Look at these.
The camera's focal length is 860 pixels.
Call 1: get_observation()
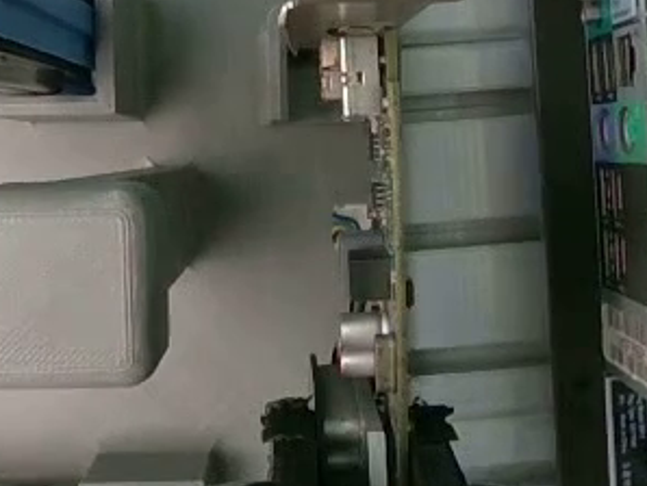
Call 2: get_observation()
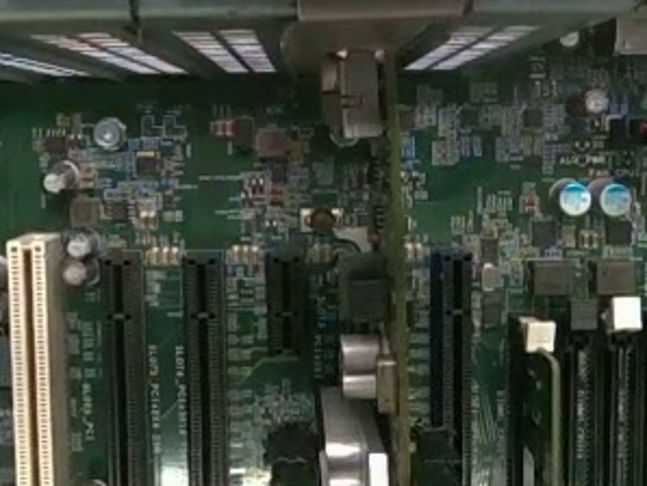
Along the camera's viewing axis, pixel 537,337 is 19.8 centimetres out.
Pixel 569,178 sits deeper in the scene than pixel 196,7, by 11.1 centimetres.
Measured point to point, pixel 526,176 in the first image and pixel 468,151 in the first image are 2.0 centimetres apart.
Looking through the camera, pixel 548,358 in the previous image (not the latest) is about 27.3 centimetres away.
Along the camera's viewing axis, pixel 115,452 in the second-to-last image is 26.6 centimetres out.
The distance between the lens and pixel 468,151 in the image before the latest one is 26.4 centimetres.
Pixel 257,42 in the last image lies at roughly 13.2 centimetres from the camera.
